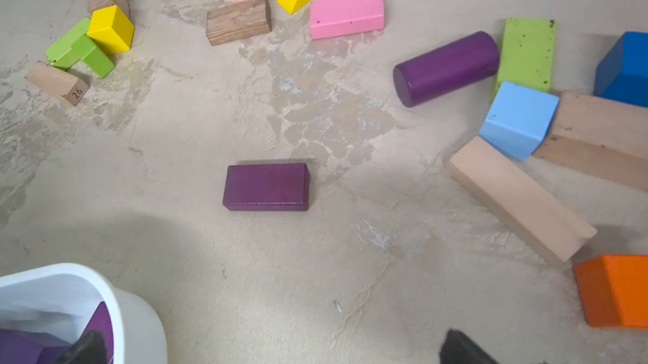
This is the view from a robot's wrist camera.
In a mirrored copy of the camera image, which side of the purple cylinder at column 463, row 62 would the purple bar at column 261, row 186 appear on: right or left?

right

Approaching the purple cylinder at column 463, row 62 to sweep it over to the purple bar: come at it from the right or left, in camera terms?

right

